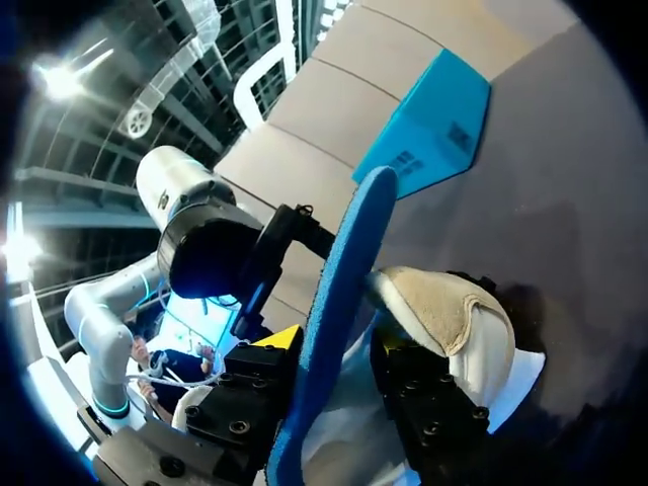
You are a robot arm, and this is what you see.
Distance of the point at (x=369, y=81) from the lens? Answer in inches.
Approximately 58.6 inches.
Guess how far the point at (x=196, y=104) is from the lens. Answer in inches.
The camera is 127.7 inches from the point at (x=196, y=104).
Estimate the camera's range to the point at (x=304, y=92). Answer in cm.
Roughly 154.8 centimetres from the viewpoint.
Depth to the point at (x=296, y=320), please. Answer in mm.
The camera is 1896 millimetres from the point at (x=296, y=320).
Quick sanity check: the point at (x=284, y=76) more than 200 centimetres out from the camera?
Yes
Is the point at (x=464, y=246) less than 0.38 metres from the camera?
Yes
